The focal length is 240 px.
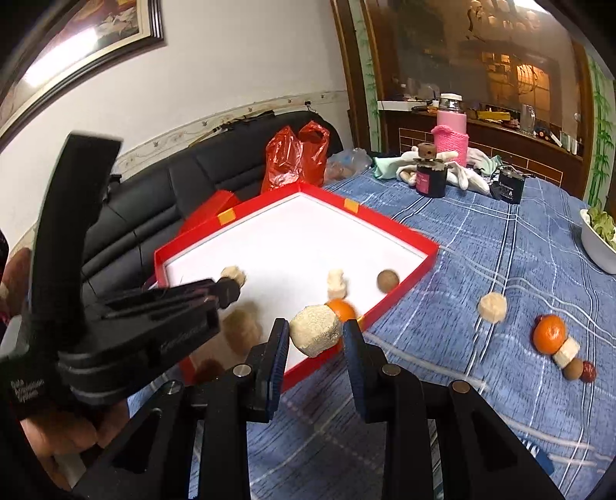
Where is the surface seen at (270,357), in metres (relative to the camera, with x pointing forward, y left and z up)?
(0.087, 0.017, -0.036)

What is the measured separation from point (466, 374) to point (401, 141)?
142.8 centimetres

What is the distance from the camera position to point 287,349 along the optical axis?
10.7 cm

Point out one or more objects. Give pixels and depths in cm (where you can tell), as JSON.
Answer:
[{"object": "small black box", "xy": [509, 187], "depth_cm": 31.4}, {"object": "date", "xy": [588, 372]}, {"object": "red bag", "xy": [296, 157], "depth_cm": 84.7}, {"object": "pink bottle", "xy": [451, 130], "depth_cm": 36.4}, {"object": "blue checked tablecloth", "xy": [481, 246], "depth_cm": 25.1}, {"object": "dark jar", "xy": [431, 177], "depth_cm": 34.3}]

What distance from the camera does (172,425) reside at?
47mm

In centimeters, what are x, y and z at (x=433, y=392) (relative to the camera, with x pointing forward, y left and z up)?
(6.8, -4.2, -4.5)

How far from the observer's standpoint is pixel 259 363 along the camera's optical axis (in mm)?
85

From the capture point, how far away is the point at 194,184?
94.5 cm

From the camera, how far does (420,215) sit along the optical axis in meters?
0.323

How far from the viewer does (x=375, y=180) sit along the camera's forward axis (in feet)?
1.406

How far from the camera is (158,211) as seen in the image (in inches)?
34.37

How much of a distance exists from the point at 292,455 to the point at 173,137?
1387 mm

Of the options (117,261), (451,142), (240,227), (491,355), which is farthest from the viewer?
(117,261)

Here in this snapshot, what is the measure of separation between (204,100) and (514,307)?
148.9 centimetres

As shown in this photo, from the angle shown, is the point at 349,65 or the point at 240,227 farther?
the point at 349,65

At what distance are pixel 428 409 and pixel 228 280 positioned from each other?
15.4 cm

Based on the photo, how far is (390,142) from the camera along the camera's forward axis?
1.300 metres

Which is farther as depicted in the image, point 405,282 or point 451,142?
point 451,142
